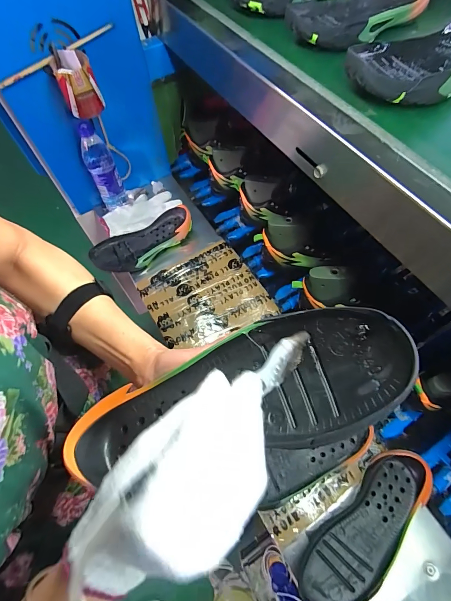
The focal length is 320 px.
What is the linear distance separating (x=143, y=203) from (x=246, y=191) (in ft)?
0.88

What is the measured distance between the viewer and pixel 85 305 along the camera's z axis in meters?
0.34

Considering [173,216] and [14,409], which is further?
[173,216]

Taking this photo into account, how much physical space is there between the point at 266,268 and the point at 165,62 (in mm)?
492

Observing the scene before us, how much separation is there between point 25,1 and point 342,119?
673mm

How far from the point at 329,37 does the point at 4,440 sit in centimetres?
58.6

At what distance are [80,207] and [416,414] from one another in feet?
3.01

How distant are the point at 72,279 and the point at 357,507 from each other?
0.53 meters

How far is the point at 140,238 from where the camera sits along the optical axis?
2.512 feet

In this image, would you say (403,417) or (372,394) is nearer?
(372,394)

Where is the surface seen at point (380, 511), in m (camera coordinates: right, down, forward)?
(0.244, 0.332, 0.497)

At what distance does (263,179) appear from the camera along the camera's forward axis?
0.74 metres

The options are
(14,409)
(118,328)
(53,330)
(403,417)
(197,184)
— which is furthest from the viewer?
(197,184)

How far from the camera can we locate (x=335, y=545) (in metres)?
0.48

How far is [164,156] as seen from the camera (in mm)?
848

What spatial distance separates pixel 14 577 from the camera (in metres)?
0.30

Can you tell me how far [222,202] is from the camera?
2.939 feet

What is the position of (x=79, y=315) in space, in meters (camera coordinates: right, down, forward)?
(-0.157, 0.016, 0.338)

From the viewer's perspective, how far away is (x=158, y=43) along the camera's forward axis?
0.65 meters

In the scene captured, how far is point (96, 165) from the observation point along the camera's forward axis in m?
0.74

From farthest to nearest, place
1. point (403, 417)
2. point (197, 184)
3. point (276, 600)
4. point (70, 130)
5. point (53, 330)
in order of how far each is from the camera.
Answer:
point (197, 184)
point (70, 130)
point (403, 417)
point (276, 600)
point (53, 330)

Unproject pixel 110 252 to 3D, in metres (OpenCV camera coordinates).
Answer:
(-0.273, -0.114, 0.750)

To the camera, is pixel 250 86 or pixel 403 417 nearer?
pixel 250 86
